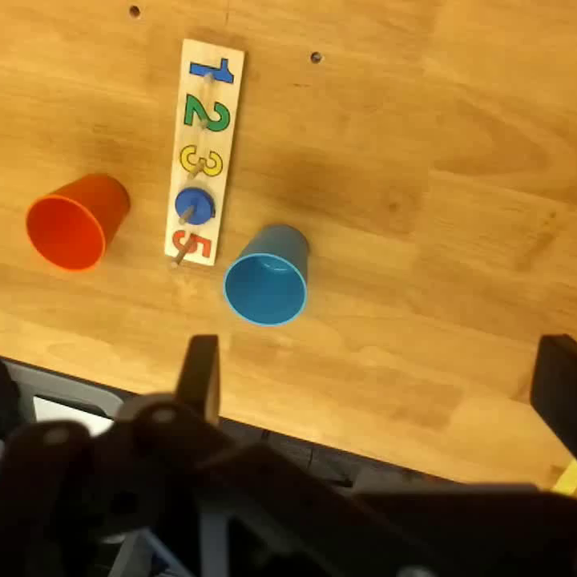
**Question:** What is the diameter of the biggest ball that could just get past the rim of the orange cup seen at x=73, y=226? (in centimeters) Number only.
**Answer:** 7

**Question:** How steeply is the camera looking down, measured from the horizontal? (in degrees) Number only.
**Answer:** 57

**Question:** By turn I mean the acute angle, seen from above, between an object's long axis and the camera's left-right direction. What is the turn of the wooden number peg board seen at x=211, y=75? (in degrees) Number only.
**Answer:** 79

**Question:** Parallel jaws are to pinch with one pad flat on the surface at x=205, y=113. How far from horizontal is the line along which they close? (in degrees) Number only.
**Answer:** 88

